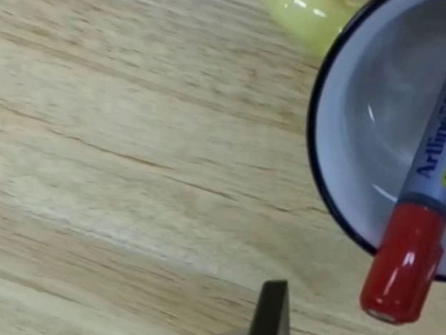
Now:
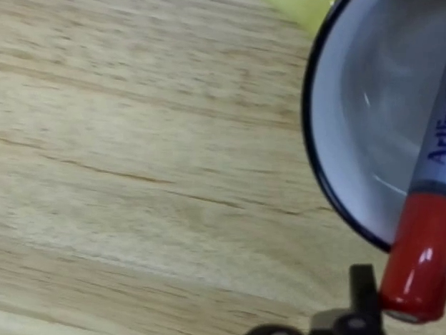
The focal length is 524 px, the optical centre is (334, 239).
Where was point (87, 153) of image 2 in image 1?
[92, 132]
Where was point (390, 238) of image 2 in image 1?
[377, 243]
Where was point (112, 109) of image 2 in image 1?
[121, 92]
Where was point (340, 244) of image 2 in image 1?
[327, 244]
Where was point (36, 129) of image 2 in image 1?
[45, 103]
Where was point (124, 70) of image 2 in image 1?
[137, 57]
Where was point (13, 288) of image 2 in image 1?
[5, 254]
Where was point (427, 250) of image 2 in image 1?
[409, 257]
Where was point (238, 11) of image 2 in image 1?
[252, 13]
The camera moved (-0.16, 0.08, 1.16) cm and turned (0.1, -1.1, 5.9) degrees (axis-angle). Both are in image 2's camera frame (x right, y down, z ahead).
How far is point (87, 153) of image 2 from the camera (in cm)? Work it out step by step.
Same point in image 1: (92, 132)
Lens distortion: small
Corrected for the turn = (92, 132) rotated by (-0.1, 1.1, -5.9) degrees = (95, 159)
Parallax in x = 95 − 87 = 8 px, too small to triangulate
Estimated depth ≈ 25.7 cm
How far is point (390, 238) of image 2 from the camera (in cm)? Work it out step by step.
Same point in image 1: (377, 243)
Lens distortion: small
Corrected for the turn = (377, 243) rotated by (-0.1, 1.1, -5.9) degrees = (387, 239)
Parallax in x = 387 − 390 = -3 px, too small to triangulate
Estimated depth ≈ 15.9 cm
